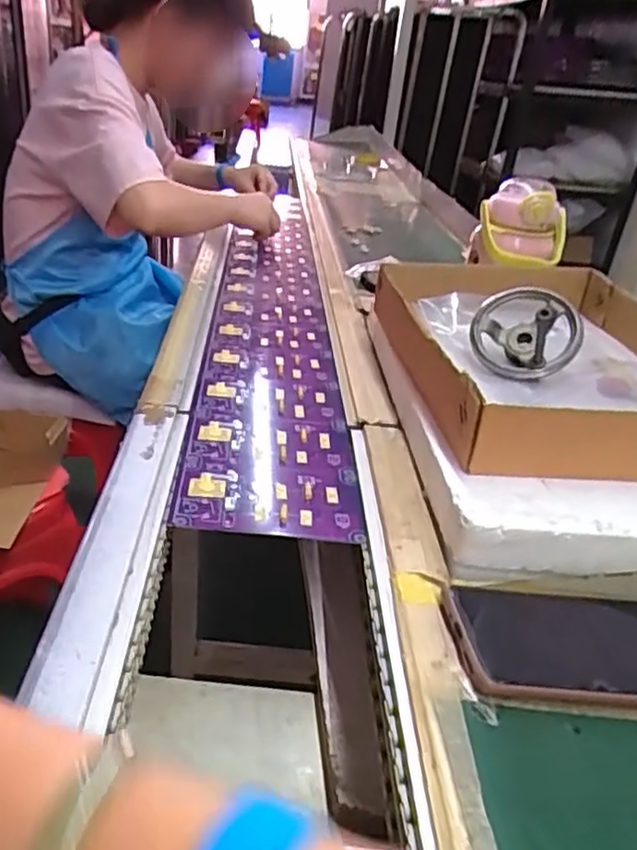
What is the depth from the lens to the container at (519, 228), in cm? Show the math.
Edge pixels: (473, 237), (566, 237)
Actual size parallel to the image plane ≈ 11.1 cm
Apparent size = 566 - 473 = 93 px
Focal length ≈ 670 px
Distance from the camera = focal length · actual size / apparent size = 670 · 11.1 / 93 = 80.0 cm
